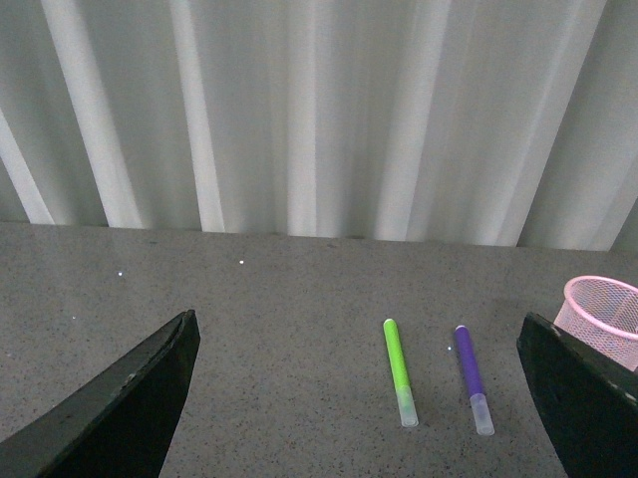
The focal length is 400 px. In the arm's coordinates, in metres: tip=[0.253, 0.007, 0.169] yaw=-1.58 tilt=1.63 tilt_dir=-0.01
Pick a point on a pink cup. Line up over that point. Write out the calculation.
Pink cup: at (601, 301)
Spot straight below the gripper: below the picture
Offset right in the picture ≈ 0.301 m
Offset up in the picture ≈ 0.271 m
Picture right, in the arm's axes = (cos(yaw), sin(yaw)) = (cos(-1.58), sin(-1.58)) = (-0.009, -1.000)
Picture up, in the arm's axes = (-sin(yaw), cos(yaw)) = (1.000, -0.009)
Move = offset right × picture right + offset up × picture up = 0.301 × (-0.009, -1.000) + 0.271 × (1.000, -0.009) = (0.268, -0.303) m
Goal = tip + move = (0.253, 0.007) + (0.268, -0.303) = (0.521, -0.296) m
Length of the move = √(0.268² + (-0.303)²) = 0.405 m
Already lined up (within 0.02 m)? 0.405 ≥ 0.02, so no
